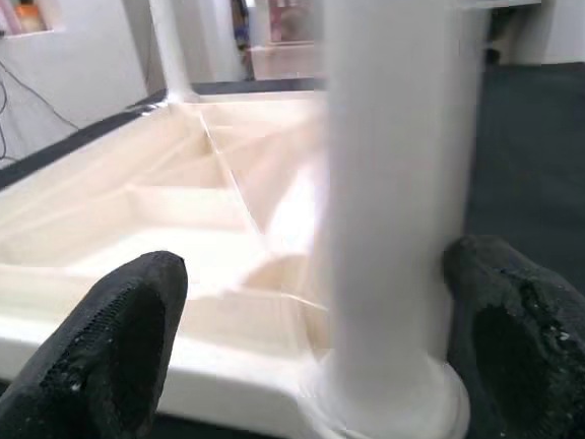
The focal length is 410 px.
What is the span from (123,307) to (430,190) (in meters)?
0.069

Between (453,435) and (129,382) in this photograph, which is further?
(453,435)

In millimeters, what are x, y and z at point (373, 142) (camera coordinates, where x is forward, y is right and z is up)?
(92, 18, 17)

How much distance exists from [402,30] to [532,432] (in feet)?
0.254

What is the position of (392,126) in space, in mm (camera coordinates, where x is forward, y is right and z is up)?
(92, 22, 21)

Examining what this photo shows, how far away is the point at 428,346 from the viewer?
115mm

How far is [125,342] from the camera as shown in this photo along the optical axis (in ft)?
0.225

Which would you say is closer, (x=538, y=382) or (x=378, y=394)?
(x=538, y=382)

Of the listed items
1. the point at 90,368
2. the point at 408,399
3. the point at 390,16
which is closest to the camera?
the point at 90,368

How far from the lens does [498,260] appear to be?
0.269 ft

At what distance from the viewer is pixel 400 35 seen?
0.086 meters

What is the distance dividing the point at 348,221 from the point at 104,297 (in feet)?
0.186

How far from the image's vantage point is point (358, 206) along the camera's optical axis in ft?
0.320

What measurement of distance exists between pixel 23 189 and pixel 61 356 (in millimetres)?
284

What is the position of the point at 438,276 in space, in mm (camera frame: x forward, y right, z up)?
(103, 37, -14)

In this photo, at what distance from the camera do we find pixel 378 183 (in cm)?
9.3

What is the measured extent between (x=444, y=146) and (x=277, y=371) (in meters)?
0.098

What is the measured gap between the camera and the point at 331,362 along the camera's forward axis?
0.122 metres

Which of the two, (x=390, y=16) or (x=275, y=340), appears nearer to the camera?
(x=390, y=16)

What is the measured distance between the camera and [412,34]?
8.6 centimetres

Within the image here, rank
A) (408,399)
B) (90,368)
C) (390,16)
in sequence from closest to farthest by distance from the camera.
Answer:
1. (90,368)
2. (390,16)
3. (408,399)

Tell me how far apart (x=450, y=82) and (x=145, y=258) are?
0.076 metres

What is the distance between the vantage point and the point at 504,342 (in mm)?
74
